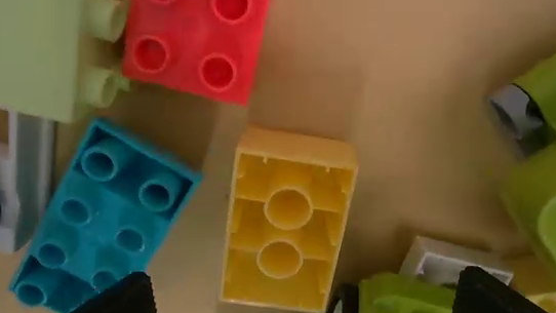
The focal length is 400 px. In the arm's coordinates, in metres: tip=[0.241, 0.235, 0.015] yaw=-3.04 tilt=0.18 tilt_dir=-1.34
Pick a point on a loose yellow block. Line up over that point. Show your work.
Loose yellow block: at (287, 220)
Where the gripper would land: (307, 244)
Gap right in the image: about -0.006 m
Gap up in the image: about 0.009 m
Image right, in the arm's axes = (cos(yaw), sin(yaw)) = (cos(-3.04), sin(-3.04)) = (-0.995, -0.101)
Image up, in the arm's axes = (-sin(yaw), cos(yaw)) = (0.101, -0.995)
Move = gap right * image right + gap up * image up = -0.006 * (-0.995, -0.101) + 0.009 * (0.101, -0.995) = (0.007, -0.008) m
Target = tip + move = (0.241, 0.235) + (0.007, -0.008) = (0.248, 0.227) m
Distance to move = sqrt(0.007^2 + (-0.008)^2) = 0.011 m
Lined up before the move (within 0.02 m)? 0.011 < 0.02, so yes
